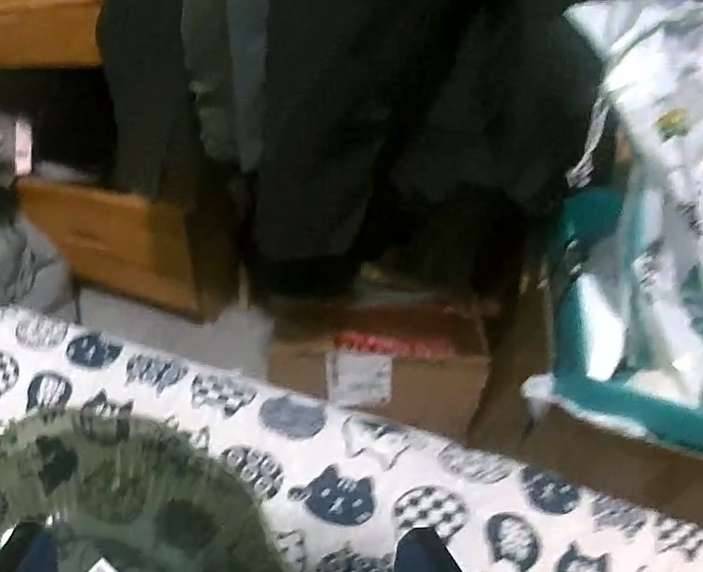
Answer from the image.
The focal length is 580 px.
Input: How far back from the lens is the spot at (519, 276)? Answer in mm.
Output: Around 692 mm.
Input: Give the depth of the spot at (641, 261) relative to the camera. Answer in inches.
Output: The camera is 18.5 in from the spot at (641, 261).
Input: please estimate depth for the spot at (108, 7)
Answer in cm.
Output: It's roughly 49.7 cm from the lens.
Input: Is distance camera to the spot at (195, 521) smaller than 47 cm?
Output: yes
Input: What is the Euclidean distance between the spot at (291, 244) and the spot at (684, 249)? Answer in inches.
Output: It comes to 14.2 in.
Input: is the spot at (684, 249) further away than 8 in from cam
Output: yes
